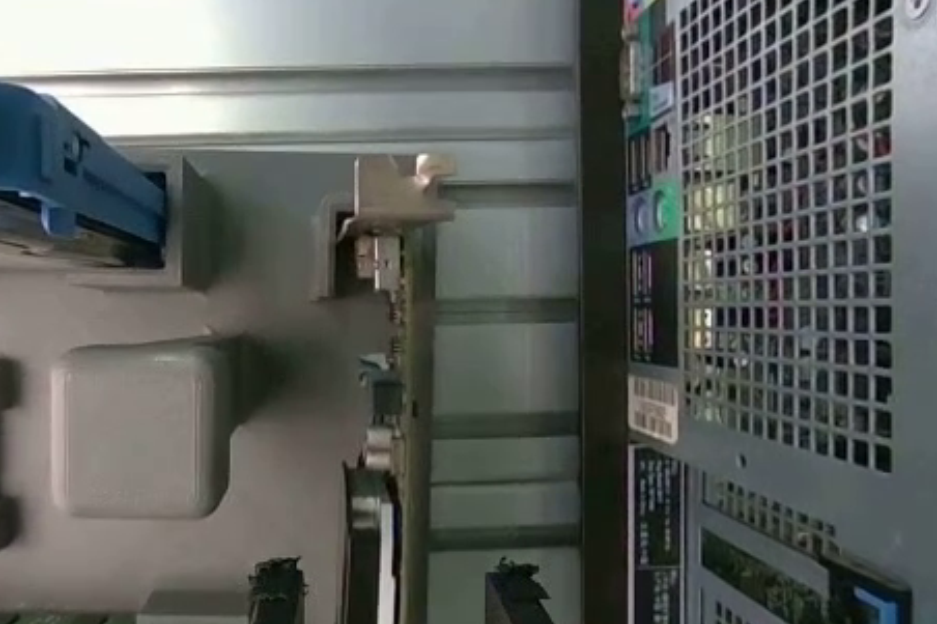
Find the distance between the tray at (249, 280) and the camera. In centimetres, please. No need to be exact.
28 centimetres.
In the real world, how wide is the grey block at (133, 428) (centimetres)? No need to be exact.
3 centimetres.
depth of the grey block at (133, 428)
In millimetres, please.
136 millimetres.
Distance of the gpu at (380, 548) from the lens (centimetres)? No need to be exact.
20 centimetres.
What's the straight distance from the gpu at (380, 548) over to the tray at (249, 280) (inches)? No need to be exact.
4 inches.
